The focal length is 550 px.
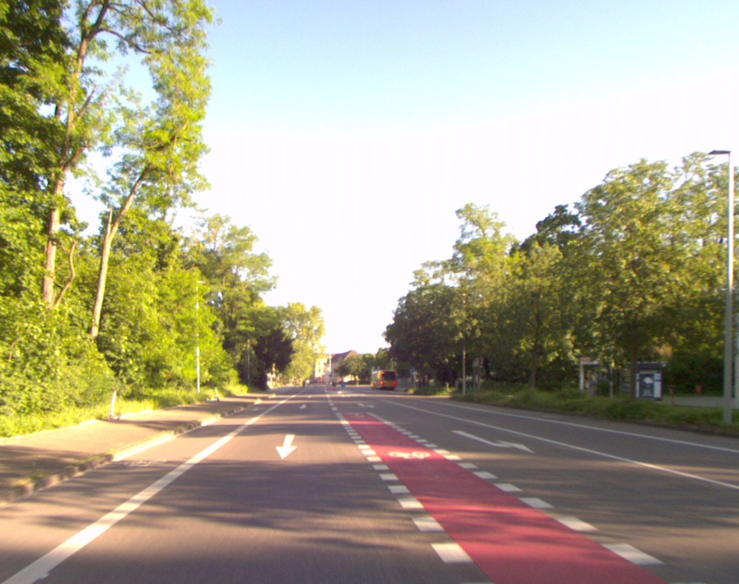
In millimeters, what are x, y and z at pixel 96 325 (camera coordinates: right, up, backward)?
(-13887, -1609, -26631)

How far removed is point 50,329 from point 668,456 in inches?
766

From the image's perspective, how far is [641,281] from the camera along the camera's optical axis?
2200 cm

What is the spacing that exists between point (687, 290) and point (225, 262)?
4773 centimetres

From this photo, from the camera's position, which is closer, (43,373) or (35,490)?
(35,490)

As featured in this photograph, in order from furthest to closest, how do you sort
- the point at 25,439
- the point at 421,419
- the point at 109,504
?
1. the point at 421,419
2. the point at 25,439
3. the point at 109,504

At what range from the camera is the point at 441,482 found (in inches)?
342

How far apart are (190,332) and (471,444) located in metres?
31.0

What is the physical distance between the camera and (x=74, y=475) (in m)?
9.02

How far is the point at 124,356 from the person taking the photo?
26.7 metres

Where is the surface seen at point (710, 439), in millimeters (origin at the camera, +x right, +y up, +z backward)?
(10035, -4504, -17266)

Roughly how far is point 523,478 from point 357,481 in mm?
2791

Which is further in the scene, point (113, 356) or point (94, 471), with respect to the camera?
point (113, 356)

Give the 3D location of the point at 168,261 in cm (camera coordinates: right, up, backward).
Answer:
(-1590, 234, -4258)

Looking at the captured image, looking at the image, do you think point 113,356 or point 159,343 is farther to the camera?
point 159,343

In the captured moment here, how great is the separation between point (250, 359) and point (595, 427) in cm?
5166

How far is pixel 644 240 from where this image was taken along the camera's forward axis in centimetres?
2458

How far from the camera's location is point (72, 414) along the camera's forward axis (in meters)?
17.5

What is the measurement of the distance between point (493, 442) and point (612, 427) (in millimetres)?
8713

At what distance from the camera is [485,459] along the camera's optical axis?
11.2m

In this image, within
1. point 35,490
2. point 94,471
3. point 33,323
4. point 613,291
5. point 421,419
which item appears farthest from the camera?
point 613,291

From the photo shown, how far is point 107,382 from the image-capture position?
21868 mm

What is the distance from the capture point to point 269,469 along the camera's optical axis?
9.86 m
